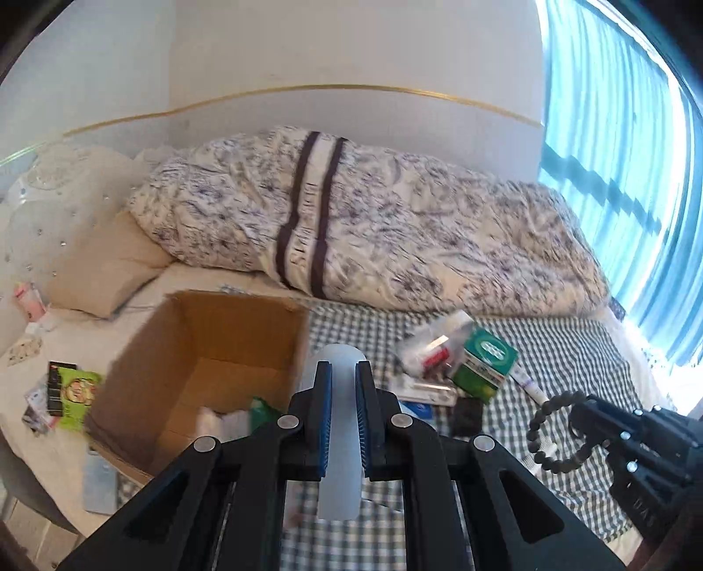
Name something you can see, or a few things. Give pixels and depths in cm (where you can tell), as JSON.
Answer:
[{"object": "bracelet", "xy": [548, 434]}, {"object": "clear packet", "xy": [433, 346]}, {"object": "checked cloth", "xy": [571, 359], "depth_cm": 42.9}, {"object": "open cardboard box", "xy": [206, 364], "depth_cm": 42.6}, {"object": "rolled quilt", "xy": [351, 219], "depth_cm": 74.4}, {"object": "green snack packet", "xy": [76, 395]}]

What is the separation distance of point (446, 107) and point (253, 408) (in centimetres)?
133.5

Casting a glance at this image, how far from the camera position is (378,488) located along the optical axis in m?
0.28

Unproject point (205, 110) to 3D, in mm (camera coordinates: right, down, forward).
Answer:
(-741, -1032, 1061)

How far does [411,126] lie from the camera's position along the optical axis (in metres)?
1.02

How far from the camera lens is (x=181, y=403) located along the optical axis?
355mm

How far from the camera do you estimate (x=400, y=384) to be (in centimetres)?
40.0

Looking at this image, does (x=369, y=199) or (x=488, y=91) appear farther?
(x=488, y=91)

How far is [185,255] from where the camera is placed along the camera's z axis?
69.0 centimetres

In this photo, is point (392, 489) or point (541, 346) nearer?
point (392, 489)

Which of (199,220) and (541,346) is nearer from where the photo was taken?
(541,346)

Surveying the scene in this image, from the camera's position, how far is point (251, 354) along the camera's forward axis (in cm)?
42.1

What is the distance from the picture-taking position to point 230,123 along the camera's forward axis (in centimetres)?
110.0

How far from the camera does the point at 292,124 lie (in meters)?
1.08

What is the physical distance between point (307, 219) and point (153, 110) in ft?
4.18

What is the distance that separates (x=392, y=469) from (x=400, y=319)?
512mm

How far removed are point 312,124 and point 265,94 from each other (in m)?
0.31

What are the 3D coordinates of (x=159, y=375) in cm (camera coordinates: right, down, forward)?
(-26.6, 10.9, 31.8)
